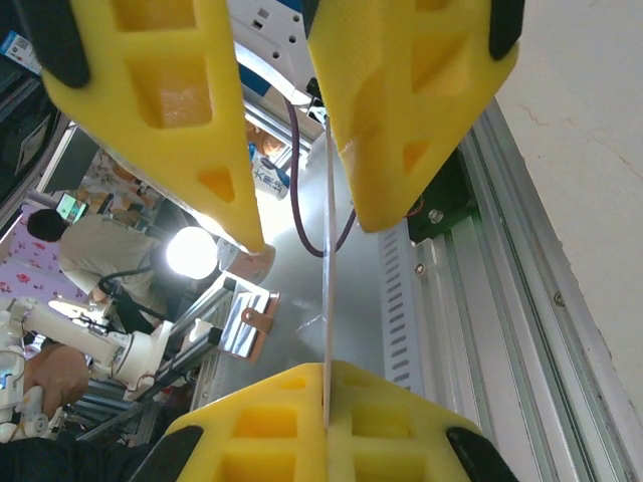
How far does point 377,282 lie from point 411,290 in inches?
2.12

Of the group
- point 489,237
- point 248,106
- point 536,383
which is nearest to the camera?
point 536,383

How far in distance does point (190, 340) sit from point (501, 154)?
668 millimetres

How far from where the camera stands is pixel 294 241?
629 millimetres

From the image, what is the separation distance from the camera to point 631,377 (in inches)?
7.64

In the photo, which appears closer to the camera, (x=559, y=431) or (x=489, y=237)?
(x=559, y=431)

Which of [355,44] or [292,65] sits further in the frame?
[292,65]

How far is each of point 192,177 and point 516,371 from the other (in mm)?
248

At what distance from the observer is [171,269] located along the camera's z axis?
101.5 cm

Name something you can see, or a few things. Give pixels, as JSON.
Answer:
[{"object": "card", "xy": [327, 302]}]

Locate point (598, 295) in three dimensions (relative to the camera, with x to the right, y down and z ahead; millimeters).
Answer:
(159, 31, 223)

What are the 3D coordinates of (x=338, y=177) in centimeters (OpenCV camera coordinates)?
(2.8, -9.8, 60.4)

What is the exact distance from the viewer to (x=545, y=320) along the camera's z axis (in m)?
0.241

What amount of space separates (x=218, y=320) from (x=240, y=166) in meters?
0.742

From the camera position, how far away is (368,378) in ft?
0.266

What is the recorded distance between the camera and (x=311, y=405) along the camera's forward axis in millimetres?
70

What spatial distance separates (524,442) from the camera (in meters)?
0.221

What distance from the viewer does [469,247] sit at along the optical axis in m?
0.321
